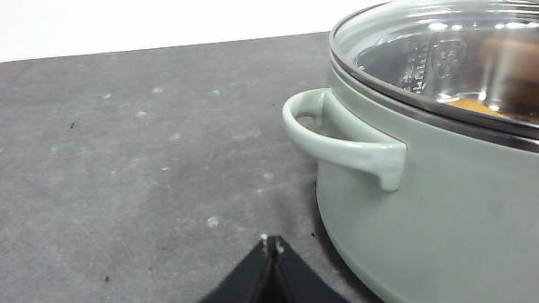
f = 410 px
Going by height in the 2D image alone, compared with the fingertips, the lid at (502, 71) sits higher.
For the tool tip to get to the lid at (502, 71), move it 7.4 inches to the right, 1.0 inches up and 9.0 inches forward.
